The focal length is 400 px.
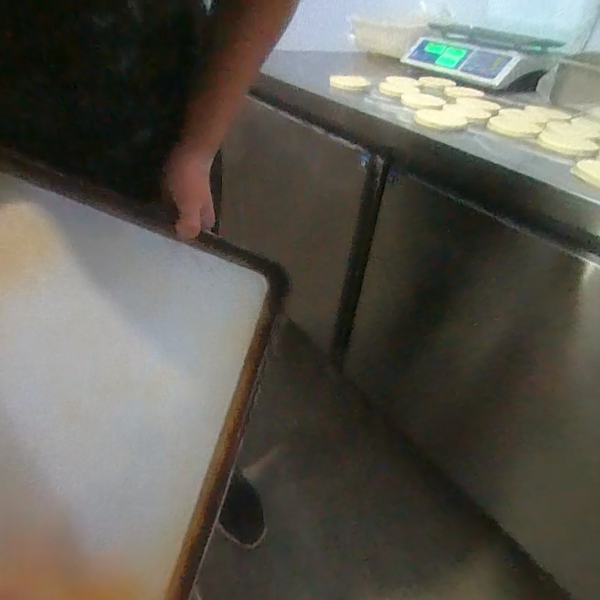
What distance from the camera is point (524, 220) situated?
636 mm

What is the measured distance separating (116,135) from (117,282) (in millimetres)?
171

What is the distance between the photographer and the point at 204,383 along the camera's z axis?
52.8 cm

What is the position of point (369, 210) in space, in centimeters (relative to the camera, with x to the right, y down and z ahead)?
(15.5, -20.0, 89.1)

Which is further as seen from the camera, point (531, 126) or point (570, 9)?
point (570, 9)

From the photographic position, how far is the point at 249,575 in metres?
0.860

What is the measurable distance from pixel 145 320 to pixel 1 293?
0.498 ft

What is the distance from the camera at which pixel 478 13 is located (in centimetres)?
135.0

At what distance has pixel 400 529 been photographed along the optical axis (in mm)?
926

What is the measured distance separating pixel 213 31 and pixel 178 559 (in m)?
0.631

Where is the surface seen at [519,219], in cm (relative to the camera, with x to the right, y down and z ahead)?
(34.6, -12.8, 63.0)

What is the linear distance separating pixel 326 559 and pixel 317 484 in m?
0.158

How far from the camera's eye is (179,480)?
51.1cm

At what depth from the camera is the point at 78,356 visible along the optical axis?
1.555 feet

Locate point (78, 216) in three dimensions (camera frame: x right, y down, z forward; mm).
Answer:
(-261, -99, 471)

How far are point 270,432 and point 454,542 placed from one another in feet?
1.605

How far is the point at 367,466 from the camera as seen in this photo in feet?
3.314

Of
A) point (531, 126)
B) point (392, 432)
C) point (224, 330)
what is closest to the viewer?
point (224, 330)

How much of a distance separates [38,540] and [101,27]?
57.6 cm

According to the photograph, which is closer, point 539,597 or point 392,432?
point 539,597

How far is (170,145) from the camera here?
1.526 ft

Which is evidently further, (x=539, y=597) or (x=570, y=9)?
(x=570, y=9)

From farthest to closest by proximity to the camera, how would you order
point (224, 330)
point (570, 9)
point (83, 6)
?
point (570, 9), point (224, 330), point (83, 6)
